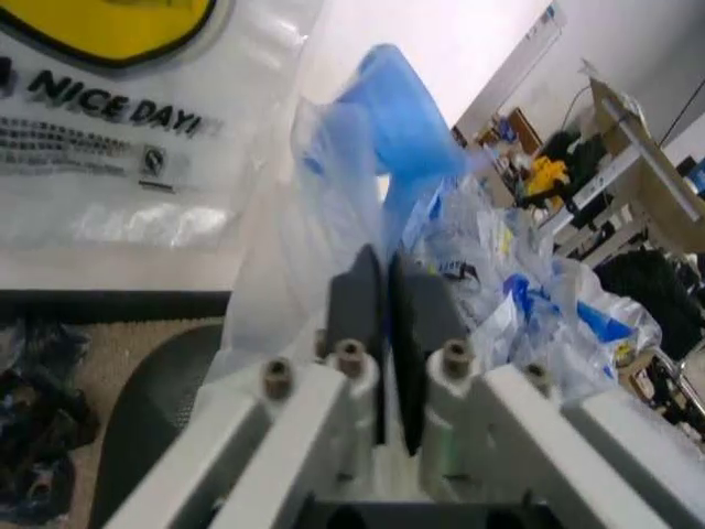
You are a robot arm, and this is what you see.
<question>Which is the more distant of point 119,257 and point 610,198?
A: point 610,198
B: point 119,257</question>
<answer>A</answer>
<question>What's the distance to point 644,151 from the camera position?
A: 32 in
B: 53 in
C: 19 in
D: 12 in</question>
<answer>B</answer>
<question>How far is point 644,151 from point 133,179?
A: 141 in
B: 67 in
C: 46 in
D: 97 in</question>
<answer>B</answer>
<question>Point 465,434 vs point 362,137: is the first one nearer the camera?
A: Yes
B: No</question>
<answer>A</answer>
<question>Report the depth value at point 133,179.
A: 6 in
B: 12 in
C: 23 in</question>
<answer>B</answer>
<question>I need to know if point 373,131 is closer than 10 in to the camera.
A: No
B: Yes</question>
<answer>B</answer>
